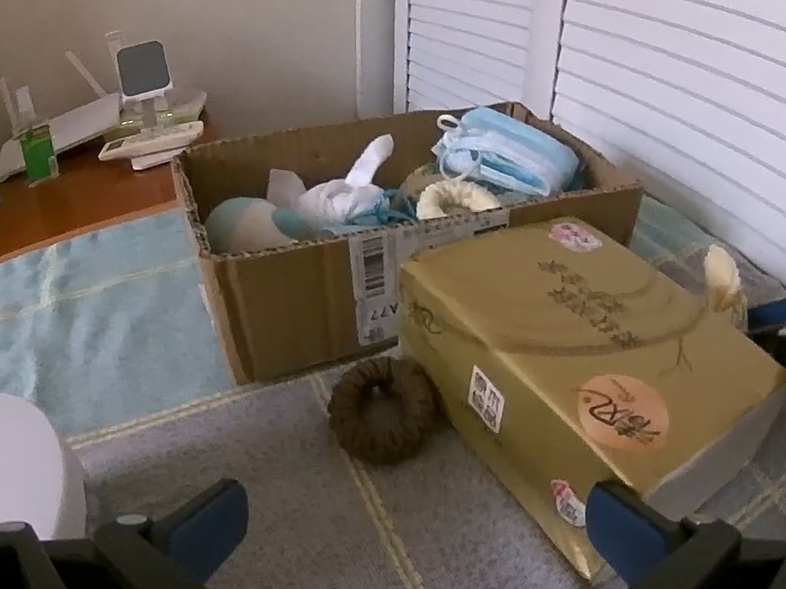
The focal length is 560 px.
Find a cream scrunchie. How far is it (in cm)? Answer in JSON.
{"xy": [447, 197], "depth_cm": 28.1}
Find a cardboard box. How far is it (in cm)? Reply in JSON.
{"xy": [572, 363], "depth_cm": 17.3}
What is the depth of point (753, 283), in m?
0.315
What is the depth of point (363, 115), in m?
0.946
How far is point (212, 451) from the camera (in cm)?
21.9
